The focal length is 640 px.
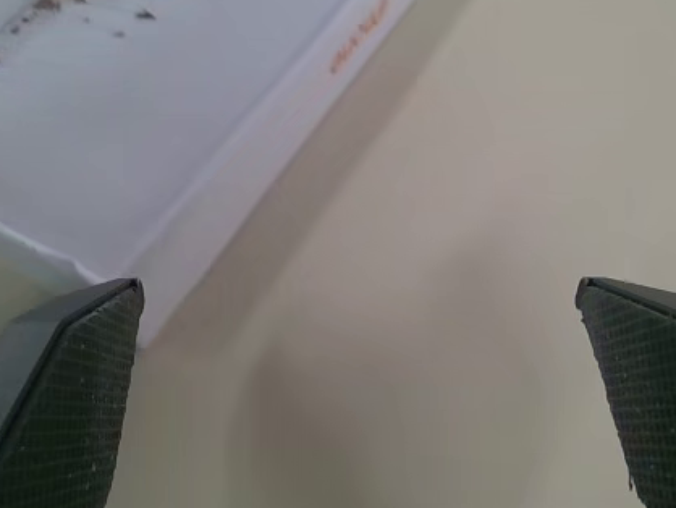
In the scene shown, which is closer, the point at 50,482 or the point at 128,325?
the point at 50,482

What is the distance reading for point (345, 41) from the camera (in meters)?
0.161

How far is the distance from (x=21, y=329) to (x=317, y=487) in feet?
0.231

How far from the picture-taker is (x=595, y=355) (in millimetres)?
100

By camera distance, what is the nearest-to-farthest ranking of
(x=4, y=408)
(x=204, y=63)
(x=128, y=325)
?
1. (x=4, y=408)
2. (x=128, y=325)
3. (x=204, y=63)

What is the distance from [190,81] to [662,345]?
0.457 feet

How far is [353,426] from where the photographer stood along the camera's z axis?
5.06 inches

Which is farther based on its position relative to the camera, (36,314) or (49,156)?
(49,156)

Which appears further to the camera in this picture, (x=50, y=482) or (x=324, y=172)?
(x=324, y=172)

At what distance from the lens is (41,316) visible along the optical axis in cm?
7.6

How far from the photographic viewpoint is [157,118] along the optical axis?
0.171m

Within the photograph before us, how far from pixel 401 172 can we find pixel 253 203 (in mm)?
39

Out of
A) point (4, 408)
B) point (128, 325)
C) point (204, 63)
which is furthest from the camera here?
point (204, 63)

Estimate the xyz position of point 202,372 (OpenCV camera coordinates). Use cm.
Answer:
(-2.9, 2.5, 13.5)

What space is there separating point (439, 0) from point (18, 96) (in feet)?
0.415

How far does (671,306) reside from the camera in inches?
3.19

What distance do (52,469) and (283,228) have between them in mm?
95

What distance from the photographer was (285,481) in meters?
0.123

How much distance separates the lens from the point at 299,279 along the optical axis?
0.484 feet

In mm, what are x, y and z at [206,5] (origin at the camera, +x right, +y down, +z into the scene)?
(-40, -76, 193)

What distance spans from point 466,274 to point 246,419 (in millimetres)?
58

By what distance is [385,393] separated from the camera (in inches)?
5.18

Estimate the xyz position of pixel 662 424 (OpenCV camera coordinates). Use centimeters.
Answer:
(4.0, 2.1, 8.0)
